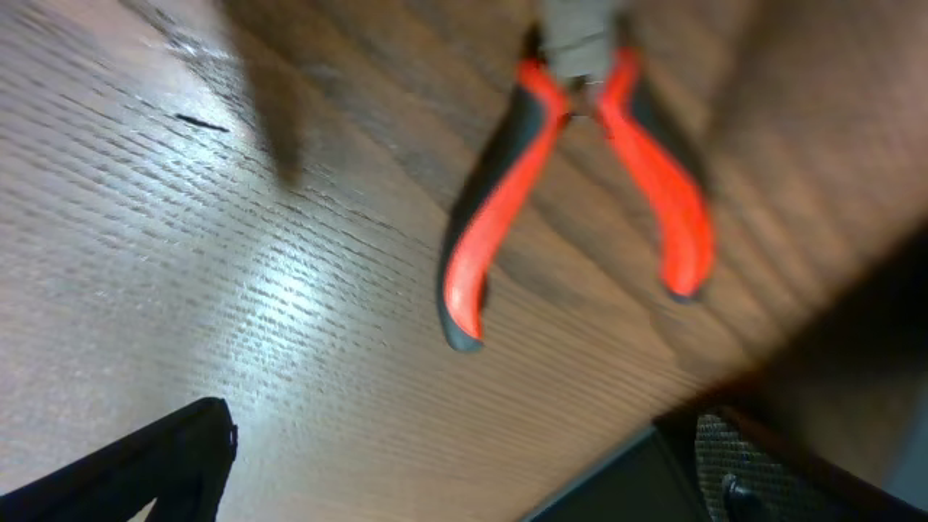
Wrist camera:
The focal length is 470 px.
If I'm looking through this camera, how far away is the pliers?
approximately 10.0 centimetres
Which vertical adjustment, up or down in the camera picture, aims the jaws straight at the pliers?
up
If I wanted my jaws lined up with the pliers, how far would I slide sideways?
right: 2.7 centimetres
